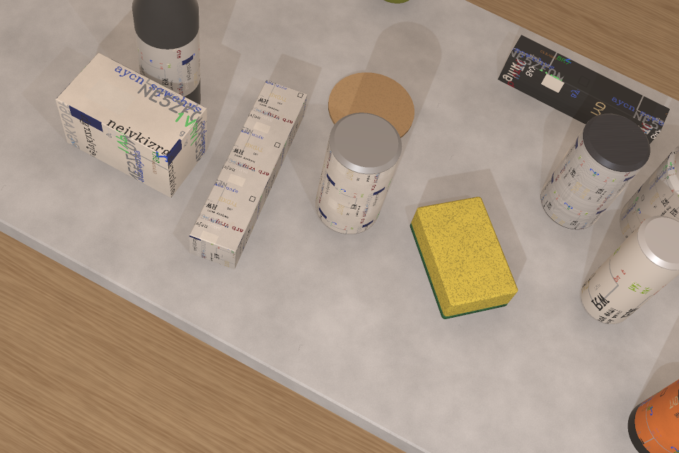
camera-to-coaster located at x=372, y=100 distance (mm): 896
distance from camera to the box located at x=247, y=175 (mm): 787
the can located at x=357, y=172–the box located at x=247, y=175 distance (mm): 129
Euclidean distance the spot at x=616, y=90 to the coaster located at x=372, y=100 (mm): 269
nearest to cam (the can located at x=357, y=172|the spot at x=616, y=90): can located at x=357, y=172
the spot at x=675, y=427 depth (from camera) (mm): 685
